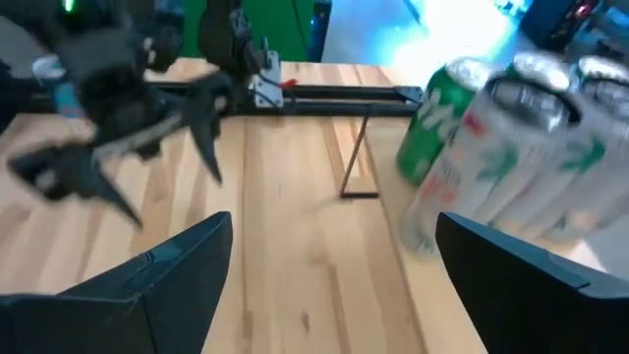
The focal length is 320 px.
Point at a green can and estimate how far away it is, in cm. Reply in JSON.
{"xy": [459, 79], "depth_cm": 24.5}
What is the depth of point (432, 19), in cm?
298.7
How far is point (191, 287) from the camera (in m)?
0.076
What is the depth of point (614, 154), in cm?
19.2
